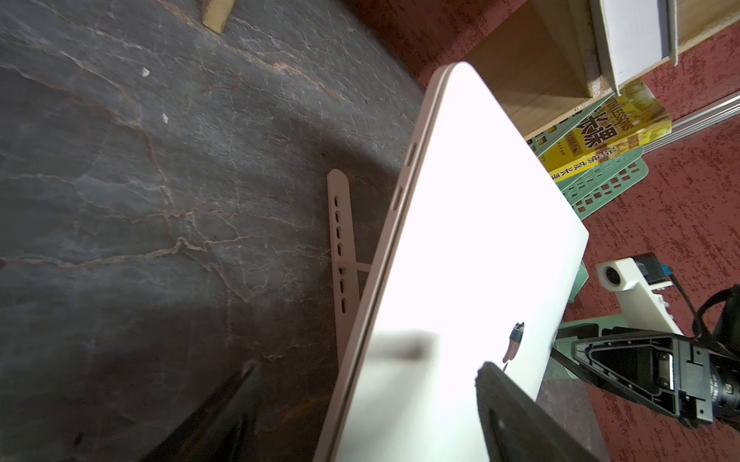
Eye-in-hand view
**At what distance from the camera does the white stand at <345, 266> appear?
(1) 315mm
(2) 734mm
(3) 207mm
(4) 481mm**
3

**Would you say the white stand at <345, 266> is left or right of the gripper?
(1) right
(2) left**
2

